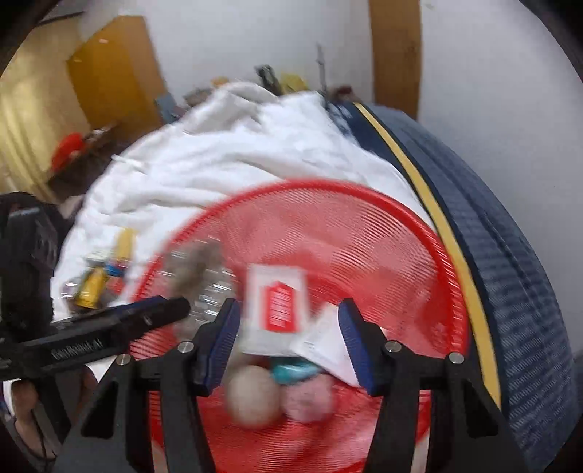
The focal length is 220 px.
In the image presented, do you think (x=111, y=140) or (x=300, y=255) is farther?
(x=111, y=140)

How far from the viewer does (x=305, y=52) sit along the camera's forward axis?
1.60 meters

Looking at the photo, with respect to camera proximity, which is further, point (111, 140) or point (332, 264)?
point (111, 140)

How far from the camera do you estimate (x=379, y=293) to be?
0.858ft

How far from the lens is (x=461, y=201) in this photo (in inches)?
20.24

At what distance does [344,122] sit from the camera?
0.94 meters

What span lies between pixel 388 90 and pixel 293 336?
7.778 feet

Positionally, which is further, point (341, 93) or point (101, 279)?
point (341, 93)

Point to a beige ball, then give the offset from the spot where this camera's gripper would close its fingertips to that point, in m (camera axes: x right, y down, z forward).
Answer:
(251, 396), offset (-0.036, 0.100, 0.037)

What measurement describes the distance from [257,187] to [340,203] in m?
0.11

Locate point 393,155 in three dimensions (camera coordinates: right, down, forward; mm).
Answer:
(375, -322, 699)

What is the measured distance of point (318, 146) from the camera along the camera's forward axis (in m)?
0.57

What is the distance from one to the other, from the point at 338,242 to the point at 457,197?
0.52 metres

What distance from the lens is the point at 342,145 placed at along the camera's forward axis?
0.60 meters

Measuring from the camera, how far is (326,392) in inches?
7.02

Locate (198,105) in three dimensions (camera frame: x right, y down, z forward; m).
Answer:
(-0.862, -1.311, 1.684)

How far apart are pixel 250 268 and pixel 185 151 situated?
501mm

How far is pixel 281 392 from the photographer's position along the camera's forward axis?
0.18 meters

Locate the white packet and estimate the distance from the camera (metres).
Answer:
(277, 302), 0.251 metres
